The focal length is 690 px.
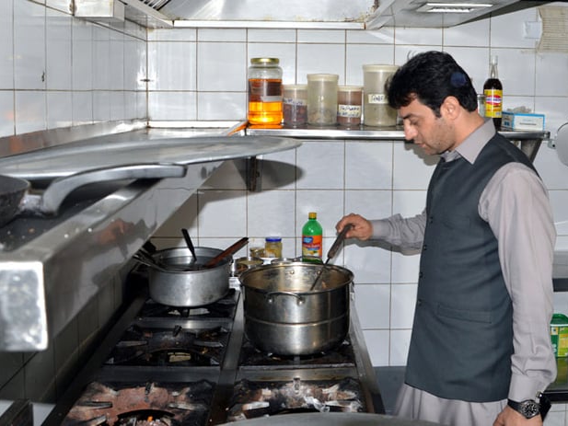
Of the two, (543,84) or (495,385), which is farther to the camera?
(543,84)

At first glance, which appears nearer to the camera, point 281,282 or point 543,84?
point 281,282

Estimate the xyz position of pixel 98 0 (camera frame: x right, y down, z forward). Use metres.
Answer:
(-0.47, -0.54, 1.74)

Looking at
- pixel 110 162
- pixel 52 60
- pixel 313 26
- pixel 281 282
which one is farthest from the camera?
pixel 313 26

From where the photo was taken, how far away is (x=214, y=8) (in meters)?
2.73

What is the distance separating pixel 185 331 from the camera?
206 cm

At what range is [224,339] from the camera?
199 centimetres

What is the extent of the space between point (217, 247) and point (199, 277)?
74cm

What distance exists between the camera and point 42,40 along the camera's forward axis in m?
1.55

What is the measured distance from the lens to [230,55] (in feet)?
9.20

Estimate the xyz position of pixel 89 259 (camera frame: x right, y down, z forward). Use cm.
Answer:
(-12, 3, 43)

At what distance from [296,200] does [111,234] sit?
94.1 inches

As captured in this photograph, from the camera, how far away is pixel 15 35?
139 cm

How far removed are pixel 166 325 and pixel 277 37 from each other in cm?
130

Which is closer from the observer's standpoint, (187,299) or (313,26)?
(187,299)

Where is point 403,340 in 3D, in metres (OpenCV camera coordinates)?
(0.52, 0.56, 3.01)

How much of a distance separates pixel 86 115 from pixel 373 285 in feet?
4.99

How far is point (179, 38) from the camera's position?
279 centimetres

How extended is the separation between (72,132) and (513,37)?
1.91 metres

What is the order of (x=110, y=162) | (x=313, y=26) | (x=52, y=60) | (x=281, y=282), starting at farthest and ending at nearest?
(x=313, y=26) → (x=281, y=282) → (x=52, y=60) → (x=110, y=162)

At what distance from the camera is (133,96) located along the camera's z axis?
2558 millimetres

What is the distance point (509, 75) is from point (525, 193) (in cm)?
136

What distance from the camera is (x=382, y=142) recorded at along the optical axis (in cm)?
286
